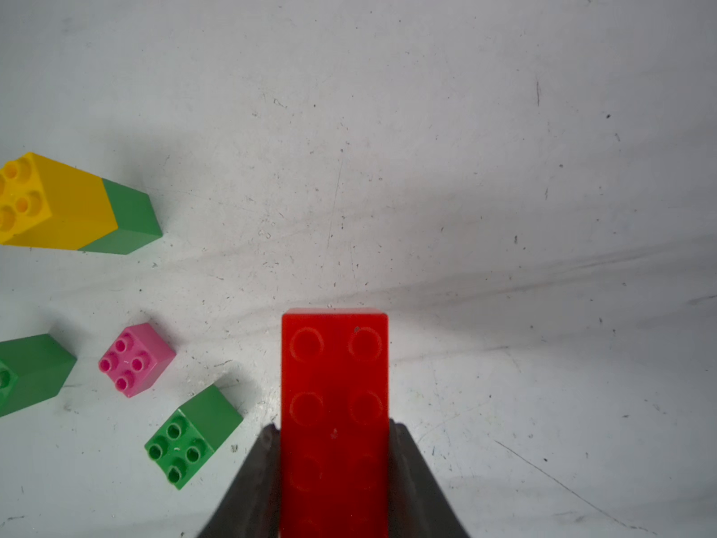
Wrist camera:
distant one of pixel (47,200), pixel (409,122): Pixel (409,122)
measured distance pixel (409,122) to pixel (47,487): 35.6 centimeters
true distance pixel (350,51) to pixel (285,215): 11.1 centimeters
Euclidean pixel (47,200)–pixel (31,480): 21.7 centimeters
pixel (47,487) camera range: 20.6 centimeters
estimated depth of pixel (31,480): 20.7 centimeters
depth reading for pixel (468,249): 19.5 centimeters
